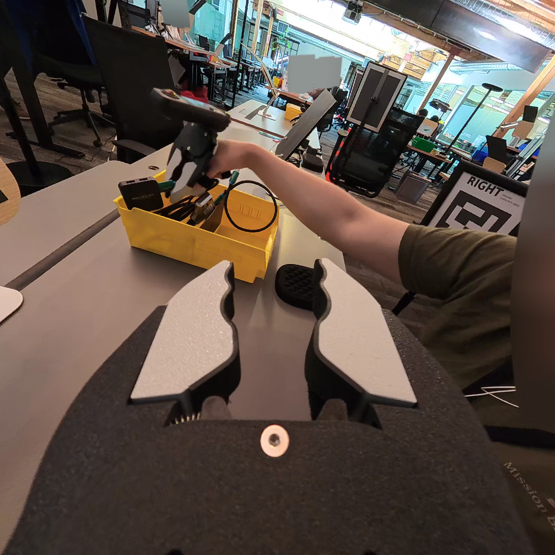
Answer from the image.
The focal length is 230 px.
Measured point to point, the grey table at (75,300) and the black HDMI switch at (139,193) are 205 mm apart.
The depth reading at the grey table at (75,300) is 364 mm.
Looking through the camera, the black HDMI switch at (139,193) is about 416 mm away.
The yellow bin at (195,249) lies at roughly 455 mm from the camera.
